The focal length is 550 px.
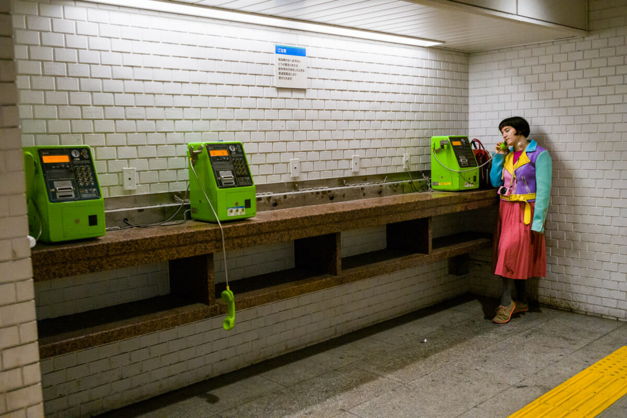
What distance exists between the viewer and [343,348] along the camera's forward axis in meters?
4.87

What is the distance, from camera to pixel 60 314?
3.48 meters

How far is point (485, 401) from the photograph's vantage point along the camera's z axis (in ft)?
12.4

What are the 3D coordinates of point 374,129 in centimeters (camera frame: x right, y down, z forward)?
(60, -78, 536)

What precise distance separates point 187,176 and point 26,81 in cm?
122

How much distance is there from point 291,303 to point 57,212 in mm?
2293

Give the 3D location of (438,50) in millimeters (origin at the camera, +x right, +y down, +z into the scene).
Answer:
(1359, -1724, 5973)

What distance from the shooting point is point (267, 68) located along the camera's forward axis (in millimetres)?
4461

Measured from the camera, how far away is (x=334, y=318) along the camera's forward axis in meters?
5.12

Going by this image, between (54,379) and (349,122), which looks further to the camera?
(349,122)

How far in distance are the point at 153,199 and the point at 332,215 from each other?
1.31 metres

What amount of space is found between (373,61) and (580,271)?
3.04 m

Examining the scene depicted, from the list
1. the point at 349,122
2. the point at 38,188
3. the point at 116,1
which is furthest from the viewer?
the point at 349,122

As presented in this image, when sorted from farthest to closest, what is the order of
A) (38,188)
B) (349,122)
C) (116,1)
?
1. (349,122)
2. (116,1)
3. (38,188)

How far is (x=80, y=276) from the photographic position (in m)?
3.57

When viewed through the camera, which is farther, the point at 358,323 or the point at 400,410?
the point at 358,323

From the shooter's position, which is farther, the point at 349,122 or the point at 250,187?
the point at 349,122

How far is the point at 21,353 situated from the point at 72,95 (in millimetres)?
1696

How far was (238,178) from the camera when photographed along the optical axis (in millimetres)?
3740

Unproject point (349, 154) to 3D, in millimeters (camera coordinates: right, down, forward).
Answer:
(337, -509, 5152)

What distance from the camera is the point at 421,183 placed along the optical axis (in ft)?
19.1

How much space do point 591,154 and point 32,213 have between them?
5047mm

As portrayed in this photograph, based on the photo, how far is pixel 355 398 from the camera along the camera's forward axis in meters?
3.87
